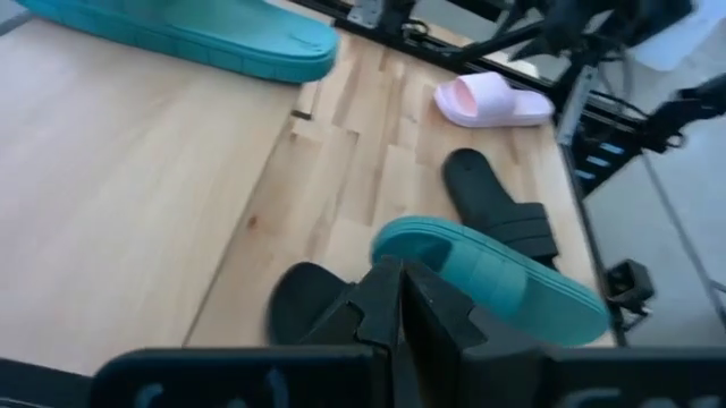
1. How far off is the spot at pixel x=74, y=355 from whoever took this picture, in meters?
~0.149m.
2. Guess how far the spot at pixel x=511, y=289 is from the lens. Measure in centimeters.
~31.1cm.
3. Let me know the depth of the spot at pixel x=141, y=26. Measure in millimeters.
~260mm.
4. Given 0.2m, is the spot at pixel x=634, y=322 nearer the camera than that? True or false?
False.
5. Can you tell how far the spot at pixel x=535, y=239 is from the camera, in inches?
~16.8in.
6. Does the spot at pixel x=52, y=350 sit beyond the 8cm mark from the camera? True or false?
True.
